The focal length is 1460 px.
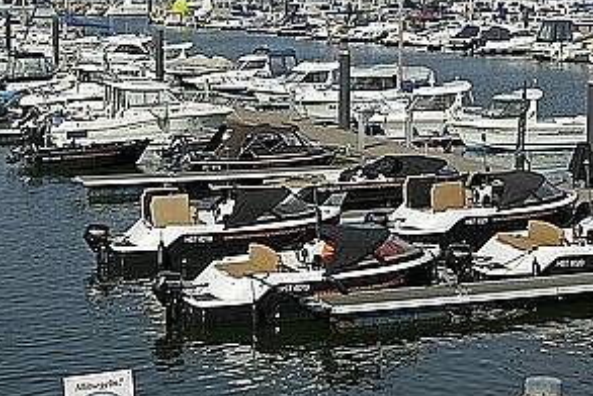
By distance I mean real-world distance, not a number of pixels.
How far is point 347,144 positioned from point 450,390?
85.9 ft

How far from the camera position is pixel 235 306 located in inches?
1000

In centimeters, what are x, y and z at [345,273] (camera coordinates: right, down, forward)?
(87, 135, 2623)

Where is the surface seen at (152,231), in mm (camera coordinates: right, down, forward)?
(-3008, 697, 30693)

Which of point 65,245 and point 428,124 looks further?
point 428,124

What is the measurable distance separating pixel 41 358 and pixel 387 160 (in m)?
16.6

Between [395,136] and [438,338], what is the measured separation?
92.7 ft

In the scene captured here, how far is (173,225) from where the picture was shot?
30779mm

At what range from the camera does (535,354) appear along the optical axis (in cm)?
2437

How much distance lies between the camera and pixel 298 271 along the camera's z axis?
26.3m

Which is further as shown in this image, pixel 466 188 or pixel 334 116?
pixel 334 116

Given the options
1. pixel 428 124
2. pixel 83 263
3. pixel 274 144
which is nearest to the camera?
pixel 83 263

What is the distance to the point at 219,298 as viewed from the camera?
25.6 meters

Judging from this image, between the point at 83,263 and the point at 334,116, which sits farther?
the point at 334,116

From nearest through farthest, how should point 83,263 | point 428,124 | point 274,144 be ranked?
point 83,263 → point 274,144 → point 428,124

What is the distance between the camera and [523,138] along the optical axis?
44.4 metres

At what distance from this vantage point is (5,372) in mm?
23309

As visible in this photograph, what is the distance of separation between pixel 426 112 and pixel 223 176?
13.6 meters

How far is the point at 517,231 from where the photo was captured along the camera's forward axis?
107 feet

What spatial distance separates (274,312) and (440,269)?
197 inches

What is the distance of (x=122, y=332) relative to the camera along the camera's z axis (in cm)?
2618

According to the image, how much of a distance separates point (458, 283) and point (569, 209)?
7.23 meters

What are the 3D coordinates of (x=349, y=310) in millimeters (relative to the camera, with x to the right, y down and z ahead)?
(912, 1943, 25438)
